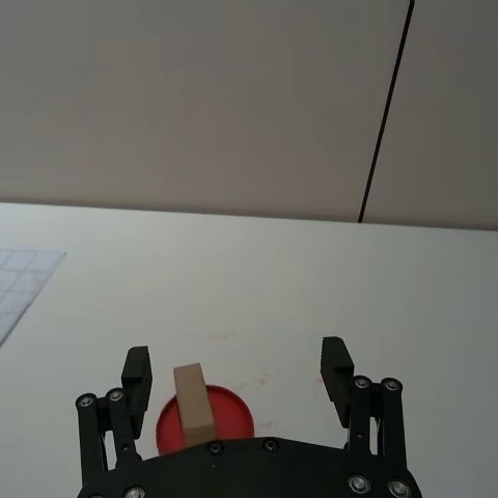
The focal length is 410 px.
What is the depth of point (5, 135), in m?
0.445
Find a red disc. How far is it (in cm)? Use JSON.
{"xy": [228, 414], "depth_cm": 27.2}
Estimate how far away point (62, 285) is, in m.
0.376
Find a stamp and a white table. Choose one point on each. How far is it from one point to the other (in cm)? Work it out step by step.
Stamp: at (192, 394), depth ≈ 24.8 cm
White table: at (434, 312), depth ≈ 36.7 cm
Gap in the image plane ≈ 21.1 cm
Depth gap = 36.7 - 24.8 = 11.9 cm
Distance = √(gap in the image plane² + depth gap²) = √(21.1² + 11.9²) = 24.2 cm
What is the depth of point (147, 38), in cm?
38.0
